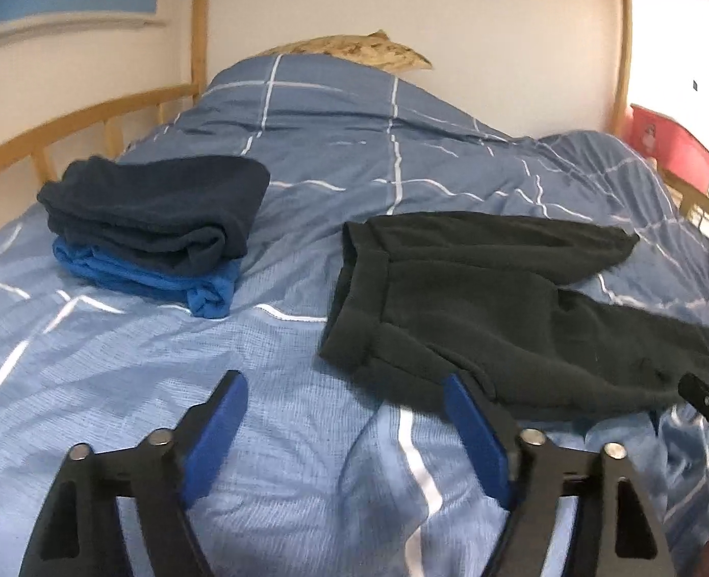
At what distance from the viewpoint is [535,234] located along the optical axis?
15.75 inches

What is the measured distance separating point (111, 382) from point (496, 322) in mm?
296

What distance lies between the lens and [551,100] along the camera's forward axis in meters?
0.947

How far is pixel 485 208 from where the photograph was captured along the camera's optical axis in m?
0.459

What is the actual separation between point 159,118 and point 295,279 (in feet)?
3.337

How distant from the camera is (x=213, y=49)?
0.938 meters

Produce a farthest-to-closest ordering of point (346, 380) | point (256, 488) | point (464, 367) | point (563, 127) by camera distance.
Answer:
1. point (563, 127)
2. point (346, 380)
3. point (464, 367)
4. point (256, 488)

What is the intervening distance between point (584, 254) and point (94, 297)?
1.939 feet

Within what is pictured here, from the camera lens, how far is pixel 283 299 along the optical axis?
0.877 feet

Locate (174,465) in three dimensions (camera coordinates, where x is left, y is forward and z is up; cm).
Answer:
(4.4, 5.9, -4.4)

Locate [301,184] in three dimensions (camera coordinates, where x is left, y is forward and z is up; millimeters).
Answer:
(79, 449, 156)

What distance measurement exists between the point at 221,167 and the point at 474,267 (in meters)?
0.272

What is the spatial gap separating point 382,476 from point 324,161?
19.31 inches

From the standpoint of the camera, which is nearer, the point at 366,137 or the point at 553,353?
the point at 553,353

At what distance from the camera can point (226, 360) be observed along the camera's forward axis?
0.683 ft

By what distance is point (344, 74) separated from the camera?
69.1 cm

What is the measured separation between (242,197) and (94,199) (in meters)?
0.159

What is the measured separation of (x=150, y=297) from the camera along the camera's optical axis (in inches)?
9.69

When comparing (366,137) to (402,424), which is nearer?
(402,424)

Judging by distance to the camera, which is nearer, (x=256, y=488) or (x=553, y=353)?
(x=256, y=488)

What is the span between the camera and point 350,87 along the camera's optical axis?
27.59 inches

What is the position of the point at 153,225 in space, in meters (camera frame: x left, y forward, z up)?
(0.163, 0.215, 0.052)

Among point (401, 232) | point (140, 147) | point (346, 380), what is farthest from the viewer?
point (140, 147)
